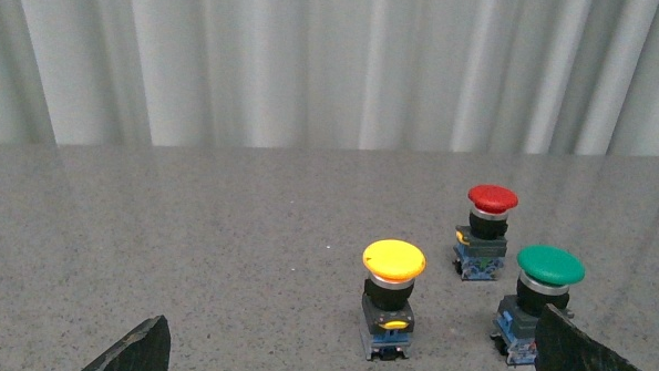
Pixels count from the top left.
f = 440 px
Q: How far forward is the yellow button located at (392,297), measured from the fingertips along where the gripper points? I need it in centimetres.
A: 14.1 centimetres
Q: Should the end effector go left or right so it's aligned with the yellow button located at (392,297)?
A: Right
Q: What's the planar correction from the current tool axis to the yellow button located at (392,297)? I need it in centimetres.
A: 4.6 centimetres to the right and 10.3 centimetres down
